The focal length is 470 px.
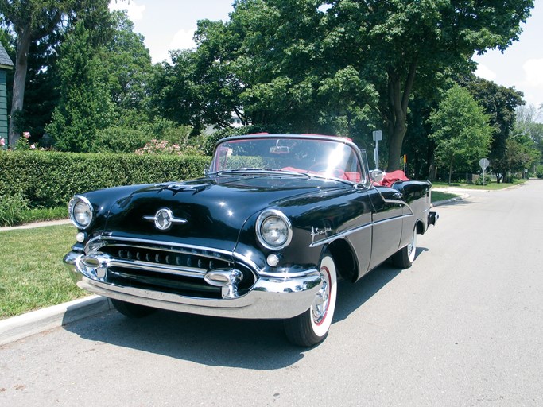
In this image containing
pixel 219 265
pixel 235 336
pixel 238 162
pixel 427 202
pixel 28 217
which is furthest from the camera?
pixel 28 217

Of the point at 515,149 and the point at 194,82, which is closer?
the point at 194,82

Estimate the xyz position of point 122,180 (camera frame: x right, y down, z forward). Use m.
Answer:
(-3.71, -0.56, 11.76)

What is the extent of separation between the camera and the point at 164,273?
343cm

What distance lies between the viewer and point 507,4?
60.2 feet

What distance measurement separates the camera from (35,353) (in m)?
3.63

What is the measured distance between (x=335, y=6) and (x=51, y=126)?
45.8 feet

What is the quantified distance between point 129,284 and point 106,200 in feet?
2.61

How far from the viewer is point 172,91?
3164cm

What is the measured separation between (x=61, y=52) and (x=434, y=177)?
1663 inches

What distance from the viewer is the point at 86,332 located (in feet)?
13.4

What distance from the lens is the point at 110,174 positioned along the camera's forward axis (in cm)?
1144

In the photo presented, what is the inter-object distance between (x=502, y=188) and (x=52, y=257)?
42.7 meters

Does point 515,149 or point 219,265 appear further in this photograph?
point 515,149

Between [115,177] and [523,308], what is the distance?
9401mm

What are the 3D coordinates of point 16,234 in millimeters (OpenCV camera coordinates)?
(-4399, 541, 8156)

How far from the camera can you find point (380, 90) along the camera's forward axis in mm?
22406

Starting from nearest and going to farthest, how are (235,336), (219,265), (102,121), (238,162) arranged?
(219,265) → (235,336) → (238,162) → (102,121)

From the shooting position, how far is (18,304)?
14.2ft

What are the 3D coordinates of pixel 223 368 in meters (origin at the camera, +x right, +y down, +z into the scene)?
(-0.34, 1.18, 3.39)

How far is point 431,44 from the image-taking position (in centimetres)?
1864

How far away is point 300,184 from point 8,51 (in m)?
31.4

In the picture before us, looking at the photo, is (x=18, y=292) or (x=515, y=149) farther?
(x=515, y=149)
